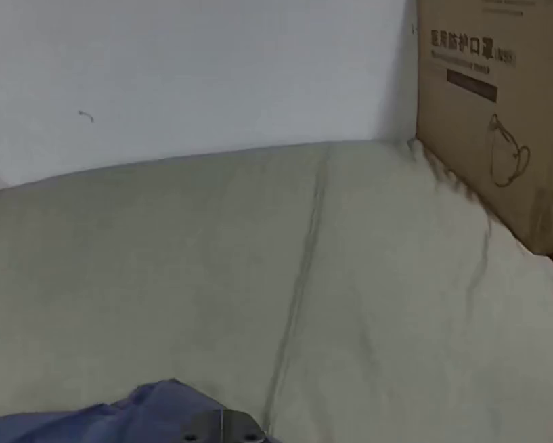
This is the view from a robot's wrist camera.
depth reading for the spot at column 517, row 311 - 42.8 centimetres.
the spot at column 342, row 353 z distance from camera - 40.0 centimetres.
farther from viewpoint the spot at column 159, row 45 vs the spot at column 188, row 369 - The spot at column 159, row 45.
